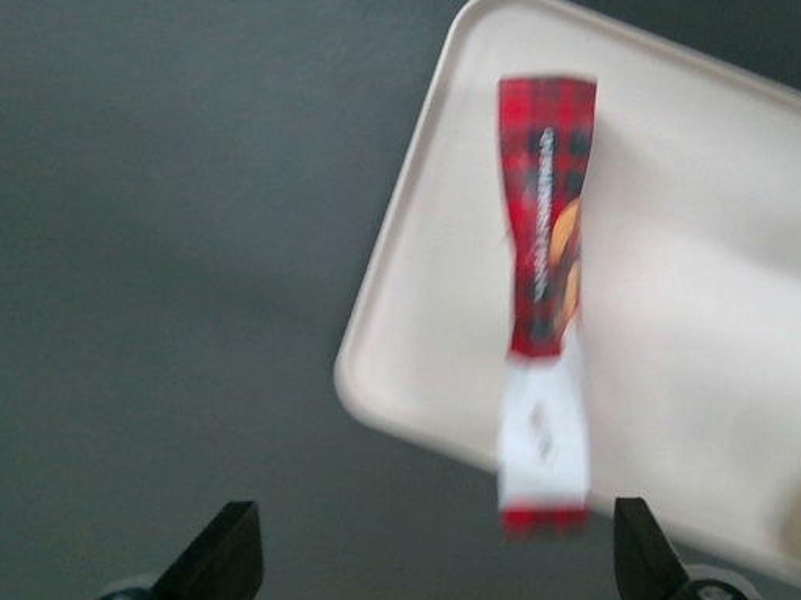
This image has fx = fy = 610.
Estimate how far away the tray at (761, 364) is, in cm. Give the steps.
Actual size ≈ 26.8 cm
Edge pixels: (616, 496), (769, 82)
Apparent size = √((769 - 616)² + (496 - 82)²) = 441 px
Depth = focal length · actual size / apparent size = 610 · 26.8 / 441 = 37.1 cm
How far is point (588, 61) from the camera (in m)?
0.34
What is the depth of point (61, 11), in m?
0.35
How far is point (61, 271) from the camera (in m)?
0.39
